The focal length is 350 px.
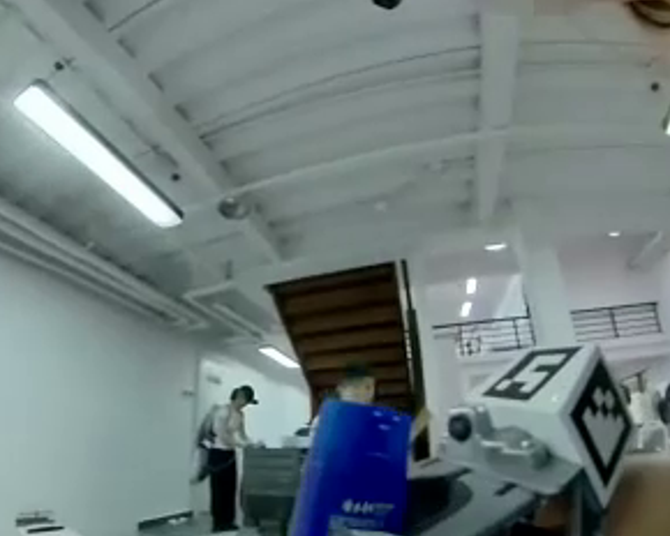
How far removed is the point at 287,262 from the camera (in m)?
2.85

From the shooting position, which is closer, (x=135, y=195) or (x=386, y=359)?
(x=135, y=195)

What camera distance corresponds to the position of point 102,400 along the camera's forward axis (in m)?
2.44

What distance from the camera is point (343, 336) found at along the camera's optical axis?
360.7 centimetres

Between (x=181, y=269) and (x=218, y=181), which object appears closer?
(x=218, y=181)

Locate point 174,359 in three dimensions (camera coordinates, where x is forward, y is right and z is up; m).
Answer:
(3.518, -1.782, -0.959)

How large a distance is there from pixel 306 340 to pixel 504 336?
207.4 cm

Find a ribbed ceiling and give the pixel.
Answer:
[336, 21]

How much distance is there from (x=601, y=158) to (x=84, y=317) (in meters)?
4.16

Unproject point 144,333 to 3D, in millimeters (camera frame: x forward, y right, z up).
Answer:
(3172, -1920, -600)

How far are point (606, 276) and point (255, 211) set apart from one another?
12.154ft

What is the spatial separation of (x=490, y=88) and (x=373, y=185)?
3.352 feet

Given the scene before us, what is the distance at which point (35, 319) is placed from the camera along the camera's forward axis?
204.9 centimetres

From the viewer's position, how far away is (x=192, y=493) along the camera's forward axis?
312.9 centimetres

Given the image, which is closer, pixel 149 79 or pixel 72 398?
pixel 149 79

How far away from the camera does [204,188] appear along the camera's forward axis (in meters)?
2.06

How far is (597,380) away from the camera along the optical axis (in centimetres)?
14.1

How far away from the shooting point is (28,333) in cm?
196.4
